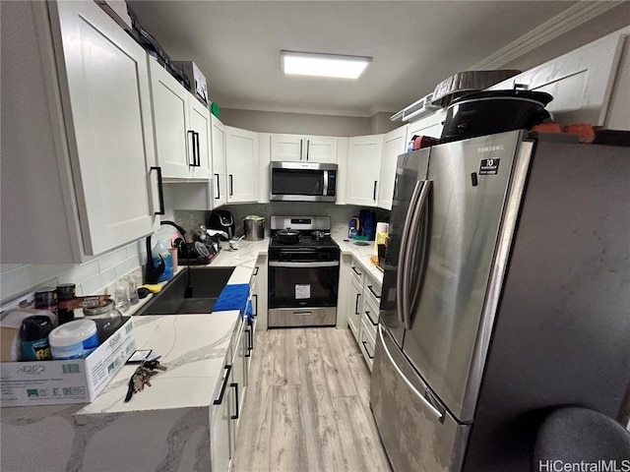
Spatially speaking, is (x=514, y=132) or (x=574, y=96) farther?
(x=574, y=96)

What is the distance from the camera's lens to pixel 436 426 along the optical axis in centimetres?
104

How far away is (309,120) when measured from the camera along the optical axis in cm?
308

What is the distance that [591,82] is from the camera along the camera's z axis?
869 mm

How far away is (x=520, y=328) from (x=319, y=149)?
2.45 m

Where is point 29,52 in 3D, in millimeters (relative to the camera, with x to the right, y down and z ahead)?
(-669, -429, 601)

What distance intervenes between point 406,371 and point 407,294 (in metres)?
0.41

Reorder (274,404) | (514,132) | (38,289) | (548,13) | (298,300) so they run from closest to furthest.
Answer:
(514,132) < (38,289) < (548,13) < (274,404) < (298,300)

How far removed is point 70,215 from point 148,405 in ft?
1.90

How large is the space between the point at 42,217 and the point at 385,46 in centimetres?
189

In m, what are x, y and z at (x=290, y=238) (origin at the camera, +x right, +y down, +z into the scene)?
(-0.26, 0.03, 2.75)

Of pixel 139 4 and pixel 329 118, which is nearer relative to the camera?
pixel 139 4

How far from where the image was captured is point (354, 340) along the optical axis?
2.64 metres

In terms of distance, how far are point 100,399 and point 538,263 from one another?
4.60 feet

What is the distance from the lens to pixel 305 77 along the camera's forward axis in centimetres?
214

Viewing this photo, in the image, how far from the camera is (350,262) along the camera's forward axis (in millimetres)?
2732

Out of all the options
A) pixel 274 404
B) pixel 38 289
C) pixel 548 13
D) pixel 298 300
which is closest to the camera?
pixel 38 289

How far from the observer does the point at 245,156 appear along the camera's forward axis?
2.70 m

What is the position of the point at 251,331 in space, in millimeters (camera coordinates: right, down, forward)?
(-462, 699, 1872)

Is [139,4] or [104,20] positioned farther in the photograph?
[139,4]

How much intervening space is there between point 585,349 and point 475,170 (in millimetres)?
728

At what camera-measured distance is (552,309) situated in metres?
0.85

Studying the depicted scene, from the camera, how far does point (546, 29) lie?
1358mm
